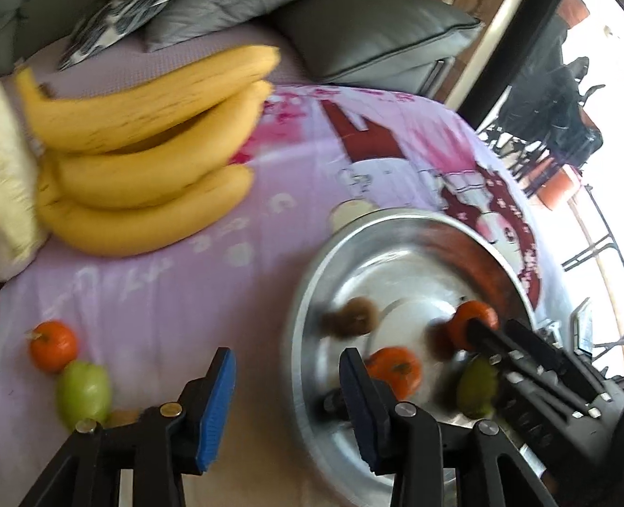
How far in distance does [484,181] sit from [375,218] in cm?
23.2

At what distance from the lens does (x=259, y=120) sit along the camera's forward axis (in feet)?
0.94

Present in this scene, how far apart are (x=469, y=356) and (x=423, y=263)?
9.0cm

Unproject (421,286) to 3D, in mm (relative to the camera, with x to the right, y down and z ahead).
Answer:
(92, 26, 229)

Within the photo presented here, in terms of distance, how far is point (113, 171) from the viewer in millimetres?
143

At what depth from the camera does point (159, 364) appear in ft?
0.50

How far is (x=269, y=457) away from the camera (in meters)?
0.14

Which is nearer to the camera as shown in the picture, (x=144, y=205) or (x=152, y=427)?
(x=152, y=427)

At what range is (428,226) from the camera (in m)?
0.23

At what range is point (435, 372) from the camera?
196 millimetres

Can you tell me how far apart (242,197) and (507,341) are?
0.22 meters

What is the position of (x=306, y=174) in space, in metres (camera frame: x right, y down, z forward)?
(-0.005, -0.072, 0.257)

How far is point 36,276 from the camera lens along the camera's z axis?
14.8 centimetres

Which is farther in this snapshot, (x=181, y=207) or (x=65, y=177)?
(x=181, y=207)

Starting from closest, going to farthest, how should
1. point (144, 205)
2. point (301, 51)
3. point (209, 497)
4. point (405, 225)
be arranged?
point (209, 497) → point (144, 205) → point (405, 225) → point (301, 51)

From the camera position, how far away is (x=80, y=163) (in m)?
0.13

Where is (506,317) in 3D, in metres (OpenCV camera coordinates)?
(0.186, 0.054, 0.224)

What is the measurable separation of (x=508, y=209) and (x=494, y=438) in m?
0.35

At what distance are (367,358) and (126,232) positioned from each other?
0.619ft

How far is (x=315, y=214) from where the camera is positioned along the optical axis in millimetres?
236

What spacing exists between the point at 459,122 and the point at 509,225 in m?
0.21

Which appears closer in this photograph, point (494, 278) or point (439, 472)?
point (439, 472)

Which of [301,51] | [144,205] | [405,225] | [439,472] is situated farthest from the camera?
[301,51]
